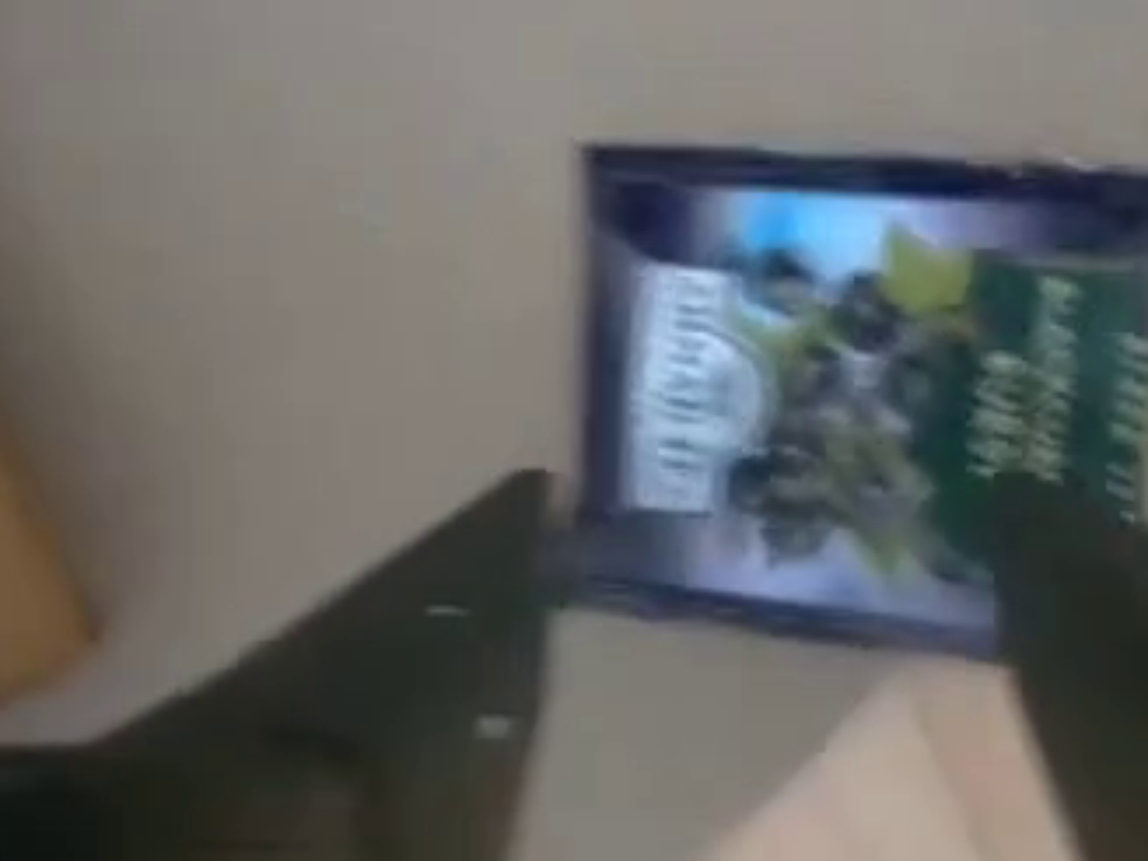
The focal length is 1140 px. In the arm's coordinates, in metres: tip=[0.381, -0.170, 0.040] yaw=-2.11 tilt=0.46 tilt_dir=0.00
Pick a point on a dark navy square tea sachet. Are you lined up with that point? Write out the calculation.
Dark navy square tea sachet: at (866, 397)
Spot straight below the gripper: (840, 472)
Gap right in the image ≈ 0.004 m
Gap up in the image ≈ 0.011 m
Image right, in the arm's axes = (cos(yaw), sin(yaw)) = (cos(-2.11), sin(-2.11)) = (-0.513, -0.858)
Image up, in the arm's axes = (-sin(yaw), cos(yaw)) = (0.858, -0.513)
Move = gap right × image right + gap up × image up = 0.004 × (-0.513, -0.858) + 0.011 × (0.858, -0.513) = (0.007, -0.009) m
Target = tip + move = (0.381, -0.170) + (0.007, -0.009) = (0.388, -0.179) m
Distance to move = √(0.007² + (-0.009)²) = 0.011 m
Lined up (within 0.02 m)? 0.011 < 0.02, so yes
